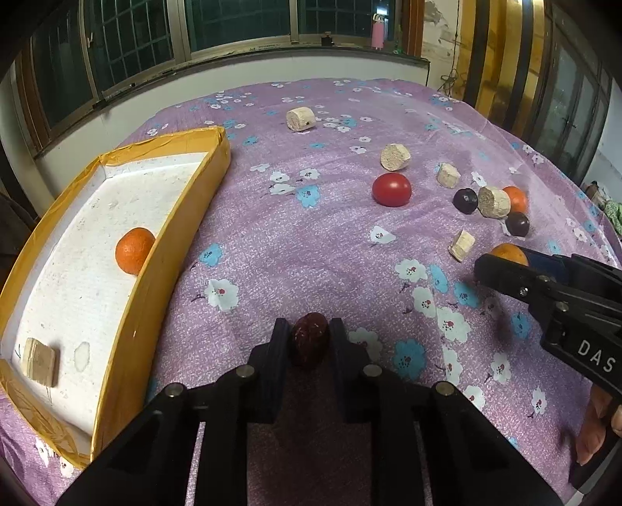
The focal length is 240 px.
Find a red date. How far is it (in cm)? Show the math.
Location: (310, 339)
Edges: (307, 370), (311, 312)
Span in the image = sqrt((311 - 307)^2 + (370 - 312)^2) = 58 px
Real span: about 2.9 cm
Distance from the camera = focal length * real span / span in the image = 240 * 2.9 / 58 = 12.0 cm
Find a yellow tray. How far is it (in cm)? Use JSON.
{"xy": [162, 249], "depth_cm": 12.1}
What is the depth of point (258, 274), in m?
0.147
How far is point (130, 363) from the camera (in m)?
0.087
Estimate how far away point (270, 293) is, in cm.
13.9
